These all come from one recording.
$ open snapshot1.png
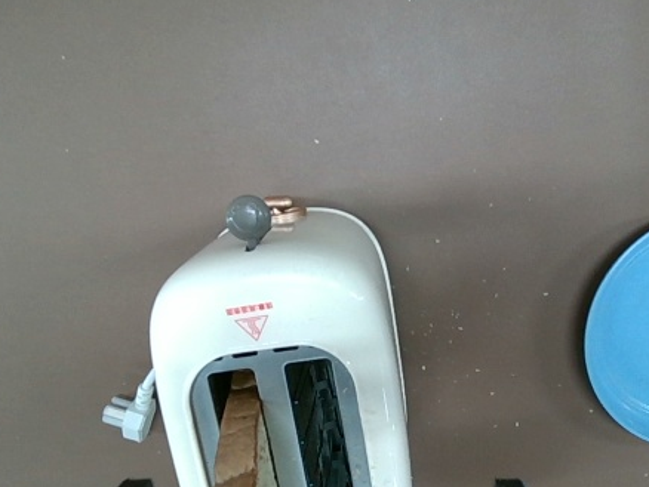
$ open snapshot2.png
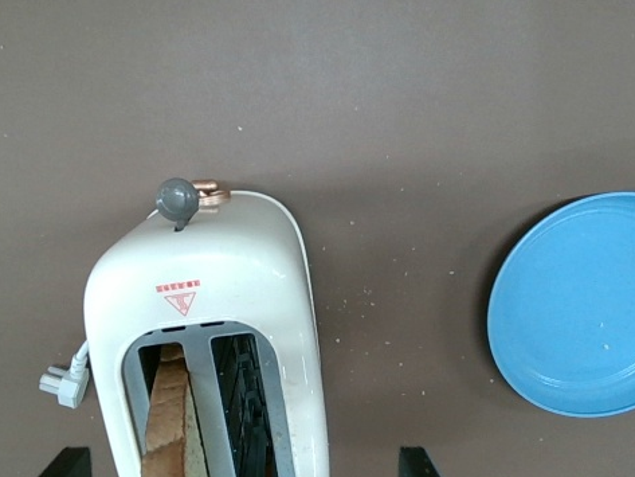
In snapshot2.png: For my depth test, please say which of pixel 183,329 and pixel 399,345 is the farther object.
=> pixel 399,345
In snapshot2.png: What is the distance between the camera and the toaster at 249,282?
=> 27.7 cm
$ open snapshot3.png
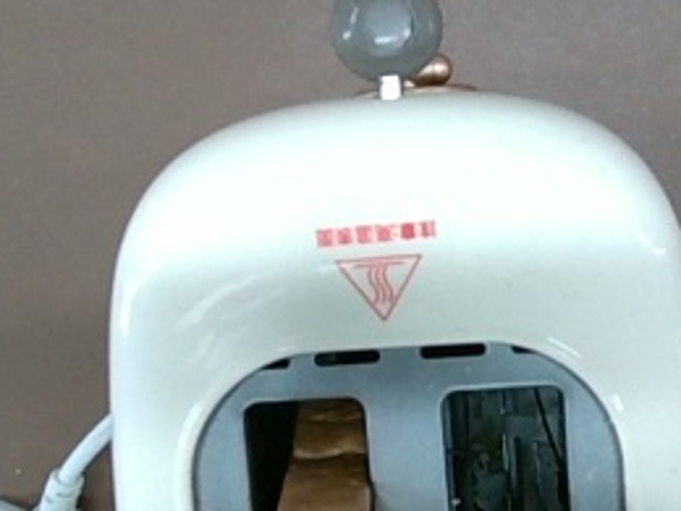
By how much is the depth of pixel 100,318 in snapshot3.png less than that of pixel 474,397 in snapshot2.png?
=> 10.0 cm
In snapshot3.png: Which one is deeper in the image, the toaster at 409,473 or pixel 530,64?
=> pixel 530,64
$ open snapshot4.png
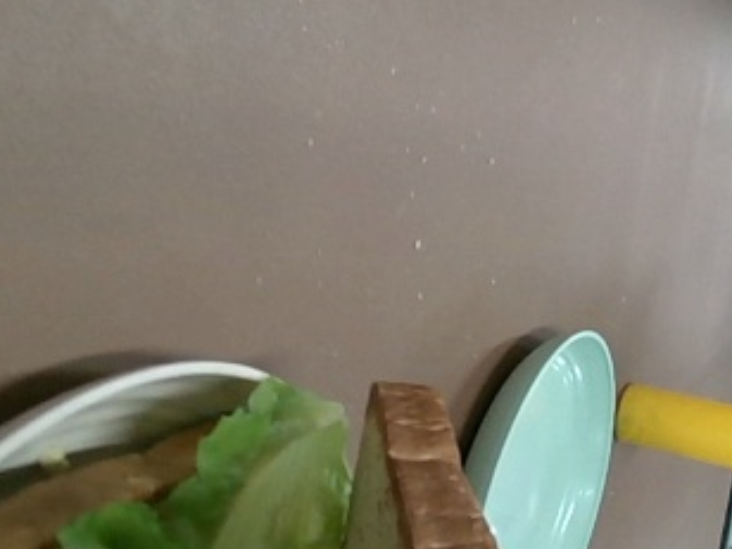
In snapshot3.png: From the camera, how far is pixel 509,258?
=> 20.0 cm
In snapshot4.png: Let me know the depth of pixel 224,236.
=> 28.9 cm
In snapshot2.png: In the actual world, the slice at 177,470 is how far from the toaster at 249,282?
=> 9.9 cm
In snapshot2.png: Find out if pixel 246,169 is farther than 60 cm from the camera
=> no
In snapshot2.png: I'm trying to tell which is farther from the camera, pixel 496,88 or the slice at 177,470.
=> pixel 496,88
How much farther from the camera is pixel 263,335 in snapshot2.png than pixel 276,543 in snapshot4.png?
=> 4.7 cm
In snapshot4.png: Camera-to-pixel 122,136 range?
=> 25.0 cm
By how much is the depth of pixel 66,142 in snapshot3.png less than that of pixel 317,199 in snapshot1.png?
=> 6.7 cm
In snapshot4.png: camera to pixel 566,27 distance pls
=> 48.7 cm
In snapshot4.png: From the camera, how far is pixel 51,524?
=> 21.3 cm
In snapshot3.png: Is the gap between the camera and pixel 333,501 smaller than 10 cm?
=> no
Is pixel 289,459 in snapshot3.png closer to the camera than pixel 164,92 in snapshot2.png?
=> yes
